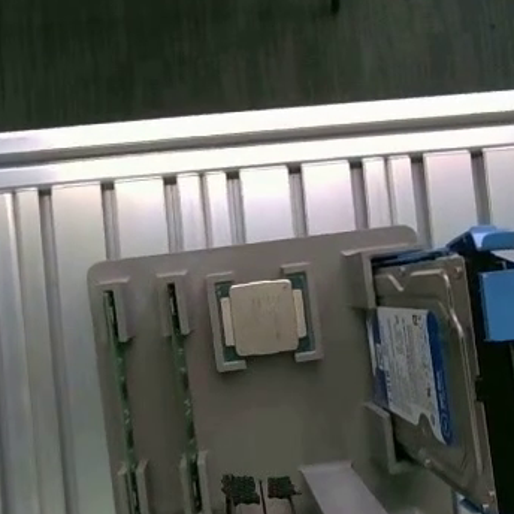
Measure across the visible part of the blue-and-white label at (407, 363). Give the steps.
Real size ≈ 5.8 cm
Endpoints: (401, 309), (414, 423)
Apparent size = √((414 − 401)² + (423 − 309)²) = 115 px
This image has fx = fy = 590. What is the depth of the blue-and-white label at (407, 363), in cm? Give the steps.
Depth = focal length × real size / apparent size = 590 × 5.8 / 115 = 29.8 cm
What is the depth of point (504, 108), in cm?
38.1
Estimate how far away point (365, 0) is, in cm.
125.3
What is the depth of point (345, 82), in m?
1.239
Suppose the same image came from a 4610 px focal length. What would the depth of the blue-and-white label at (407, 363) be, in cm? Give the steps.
Depth = focal length × real size / apparent size = 4610 × 5.8 / 115 = 232.5 cm
